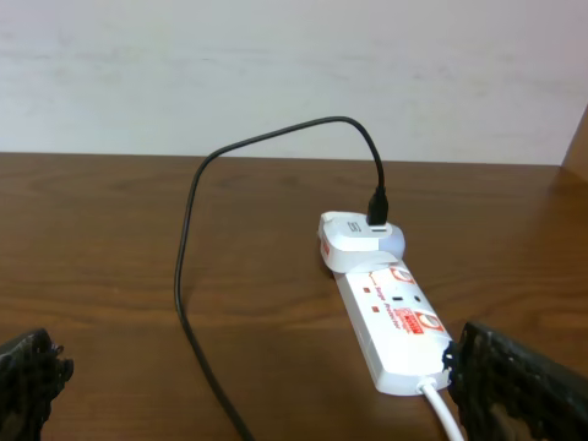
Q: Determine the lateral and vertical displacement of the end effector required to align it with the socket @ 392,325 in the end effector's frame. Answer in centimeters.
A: 10.7 to the right / 12.4 down
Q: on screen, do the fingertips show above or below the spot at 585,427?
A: above
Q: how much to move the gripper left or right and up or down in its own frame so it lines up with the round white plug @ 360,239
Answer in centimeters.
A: 9.5 to the right / 8.6 down
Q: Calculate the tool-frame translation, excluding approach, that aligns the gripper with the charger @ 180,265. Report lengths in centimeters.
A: 6.5 to the left / 12.6 down
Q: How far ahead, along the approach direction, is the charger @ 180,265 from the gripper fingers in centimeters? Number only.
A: 25.3
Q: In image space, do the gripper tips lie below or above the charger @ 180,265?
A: below
